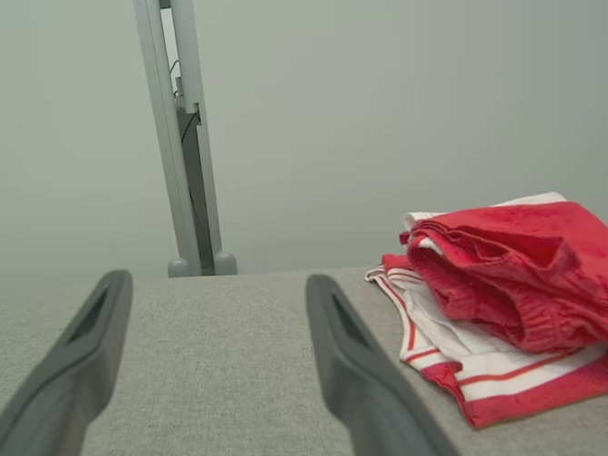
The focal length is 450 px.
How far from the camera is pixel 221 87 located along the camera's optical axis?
0.707 meters

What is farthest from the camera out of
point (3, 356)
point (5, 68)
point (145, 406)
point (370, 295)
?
point (5, 68)

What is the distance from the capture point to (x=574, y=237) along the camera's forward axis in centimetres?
35.0

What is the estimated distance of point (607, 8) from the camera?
0.719 metres

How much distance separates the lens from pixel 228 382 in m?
0.272

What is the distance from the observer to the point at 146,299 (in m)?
0.394

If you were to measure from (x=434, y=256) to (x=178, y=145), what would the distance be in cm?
51.4

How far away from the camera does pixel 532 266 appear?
0.264 m

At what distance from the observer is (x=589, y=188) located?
2.662 ft

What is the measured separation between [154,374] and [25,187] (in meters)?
0.604

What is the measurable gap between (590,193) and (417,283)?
0.566 meters

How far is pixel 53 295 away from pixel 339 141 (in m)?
0.500

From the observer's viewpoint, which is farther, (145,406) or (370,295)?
(370,295)

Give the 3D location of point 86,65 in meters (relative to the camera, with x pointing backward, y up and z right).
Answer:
(-0.668, 0.250, -0.333)

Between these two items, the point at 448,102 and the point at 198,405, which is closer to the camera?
the point at 198,405

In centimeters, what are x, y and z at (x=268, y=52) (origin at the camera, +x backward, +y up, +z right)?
(-69.8, 25.8, -5.8)

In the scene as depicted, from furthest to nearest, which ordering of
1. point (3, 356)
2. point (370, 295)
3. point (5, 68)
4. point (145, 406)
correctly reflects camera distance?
point (5, 68) > point (370, 295) > point (3, 356) > point (145, 406)

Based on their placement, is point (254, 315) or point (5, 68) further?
point (5, 68)

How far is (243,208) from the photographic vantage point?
776mm

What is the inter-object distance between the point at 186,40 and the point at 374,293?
1.641ft

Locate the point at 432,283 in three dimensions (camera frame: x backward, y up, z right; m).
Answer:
(-0.334, -0.041, 0.090)

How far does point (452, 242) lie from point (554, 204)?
10.8cm

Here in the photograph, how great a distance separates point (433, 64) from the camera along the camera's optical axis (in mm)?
726
